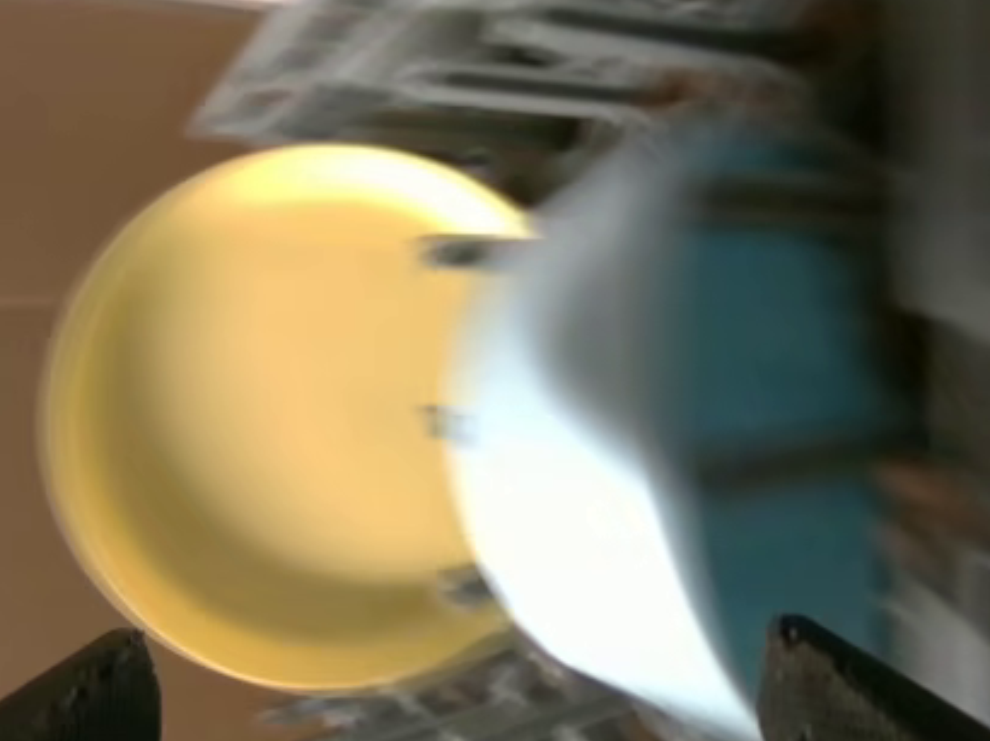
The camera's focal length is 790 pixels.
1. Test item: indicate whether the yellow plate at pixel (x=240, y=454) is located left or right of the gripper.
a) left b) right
a
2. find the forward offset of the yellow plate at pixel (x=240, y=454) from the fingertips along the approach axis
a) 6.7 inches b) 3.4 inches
a
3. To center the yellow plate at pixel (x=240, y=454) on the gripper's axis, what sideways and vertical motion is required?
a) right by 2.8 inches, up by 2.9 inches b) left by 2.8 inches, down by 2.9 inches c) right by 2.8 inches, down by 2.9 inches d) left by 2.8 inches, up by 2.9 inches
b
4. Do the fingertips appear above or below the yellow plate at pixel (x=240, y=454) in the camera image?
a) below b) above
a
